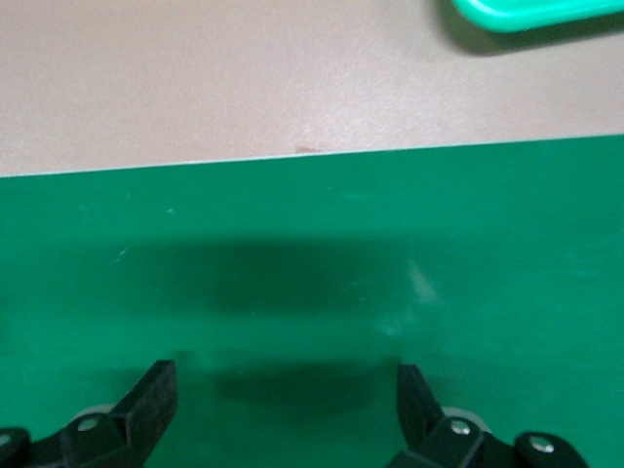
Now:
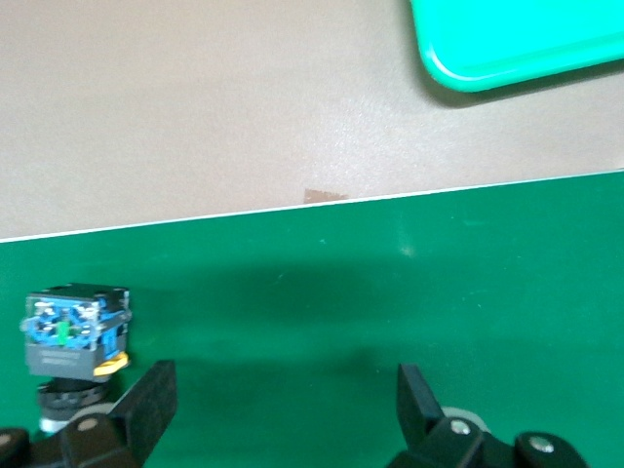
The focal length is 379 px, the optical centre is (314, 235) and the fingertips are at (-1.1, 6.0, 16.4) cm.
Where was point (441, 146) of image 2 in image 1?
[460, 102]
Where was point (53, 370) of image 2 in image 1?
out of view
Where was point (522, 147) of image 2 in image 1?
[555, 108]
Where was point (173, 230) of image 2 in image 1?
[132, 183]
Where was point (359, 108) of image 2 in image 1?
[365, 51]
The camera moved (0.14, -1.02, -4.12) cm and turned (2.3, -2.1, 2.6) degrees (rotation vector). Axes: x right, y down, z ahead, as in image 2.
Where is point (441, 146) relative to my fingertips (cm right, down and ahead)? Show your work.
Match in image 1: (460, 102)
Lens distortion: small
With the camera's turn undone = (460, 102) rotated by (-2.3, 2.1, -2.6) degrees = (468, 110)
Shift in y = 110 − 146 = -36 px
Pixels from centre = 110 − 235 = -125 px
Depth = (focal length × move down − pixels from centre × move ahead) ÷ shift = (379 × (-1.02) − (-125) × (-4.12)) ÷ (-36) = (-386.58 − 515) ÷ (-36) = -901.58 ÷ (-36) = 25.0 cm
Right of the camera = (x − centre x) × depth ÷ focal length = (441 − 314) × 25.0 ÷ 379 = 8.4 cm
Down from the camera = (y − centre y) × depth ÷ focal length = (146 − 235) × 25.0 ÷ 379 = -5.9 cm
Offset = (right, down, depth) − fingertips = (8.4, -5.9, 25.0) − (-1.1, 6.0, 16.4) = (9.5, -11.9, 8.6) cm
Between the fingers? no
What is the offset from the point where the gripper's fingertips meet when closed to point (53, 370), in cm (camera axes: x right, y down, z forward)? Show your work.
Match in image 1: out of view, so can't triangulate
Estimated depth ≈ 17.7 cm
Right of the camera ≈ -12.4 cm
Down from the camera ≈ 6.4 cm
Offset = (right, down, depth) − fingertips = (-12.4, 6.4, 17.7) − (-1.1, 6.0, 16.4) = (-11.3, 0.4, 1.3) cm
Between the fingers? no
